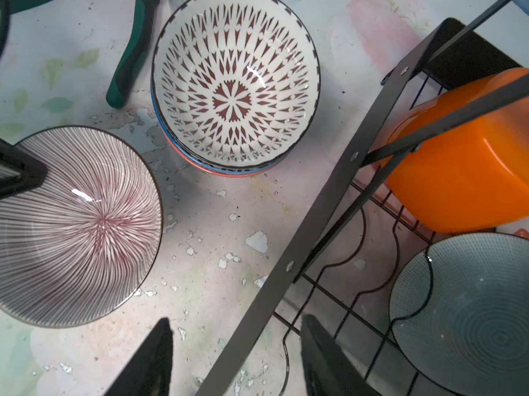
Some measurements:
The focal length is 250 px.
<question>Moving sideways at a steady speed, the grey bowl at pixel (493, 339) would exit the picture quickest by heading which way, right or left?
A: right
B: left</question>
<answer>A</answer>
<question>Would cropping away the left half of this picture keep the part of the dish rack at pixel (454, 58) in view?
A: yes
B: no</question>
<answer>A</answer>
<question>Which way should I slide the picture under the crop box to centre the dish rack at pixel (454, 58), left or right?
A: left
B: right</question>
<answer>A</answer>
